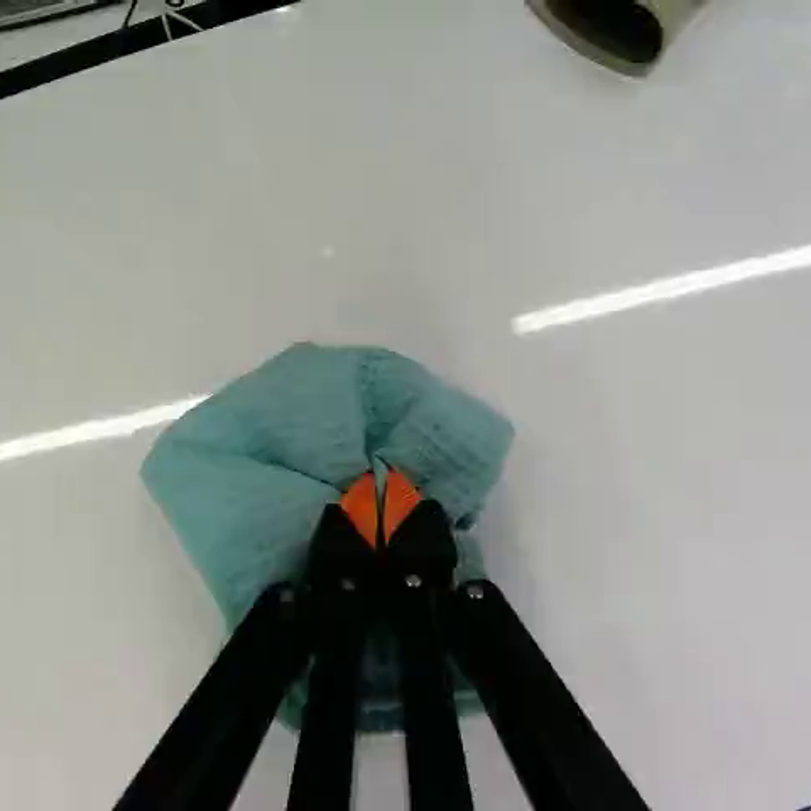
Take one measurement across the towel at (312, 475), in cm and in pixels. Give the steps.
Physical size ≈ 16.3 cm
Endpoints: (159, 507), (511, 435)
Size in the image = sqrt((511 - 159)^2 + (507 - 435)^2) = 359 px
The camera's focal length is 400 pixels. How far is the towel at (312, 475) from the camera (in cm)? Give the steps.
Distance = focal length * physical size / size in the image = 400 * 16.3 / 359 = 18.2 cm
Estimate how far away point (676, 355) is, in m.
0.213
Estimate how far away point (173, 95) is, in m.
0.301
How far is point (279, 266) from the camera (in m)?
0.253
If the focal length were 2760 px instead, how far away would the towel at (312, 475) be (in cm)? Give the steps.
Distance = focal length * physical size / size in the image = 2760 * 16.3 / 359 = 125.3 cm
